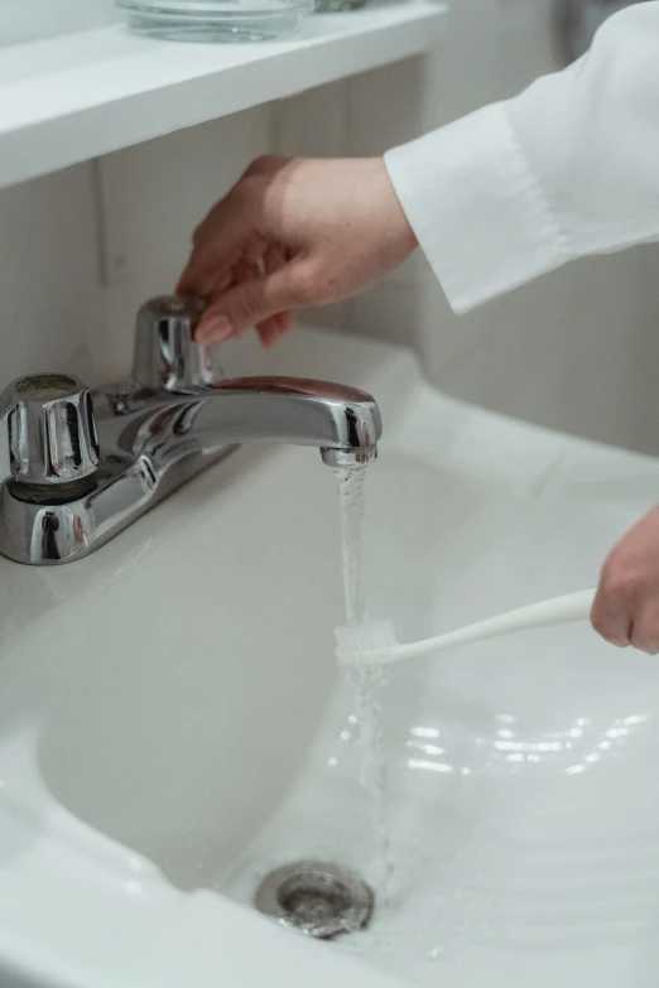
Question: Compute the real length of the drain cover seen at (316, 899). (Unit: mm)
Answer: From one end to the other, the drain cover seen at (316, 899) is roughly 57 mm.

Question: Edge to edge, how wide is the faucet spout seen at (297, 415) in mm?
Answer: The faucet spout seen at (297, 415) is approximately 30 mm in width.

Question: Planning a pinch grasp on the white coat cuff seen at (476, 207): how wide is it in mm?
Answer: From the image, the width of the white coat cuff seen at (476, 207) is estimated at 89 mm.

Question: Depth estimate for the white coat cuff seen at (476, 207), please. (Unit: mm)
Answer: The white coat cuff seen at (476, 207) is at a depth of 866 mm.

